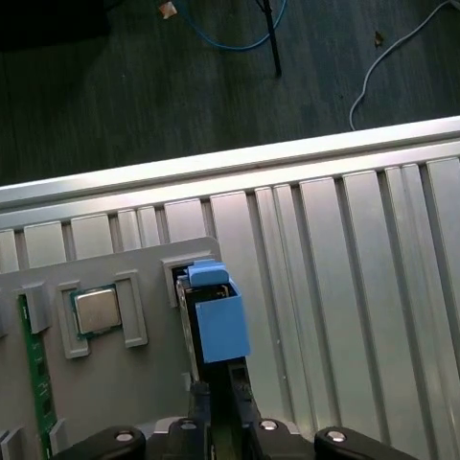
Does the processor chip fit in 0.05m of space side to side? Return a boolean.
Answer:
true
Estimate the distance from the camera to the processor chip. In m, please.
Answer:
0.297m
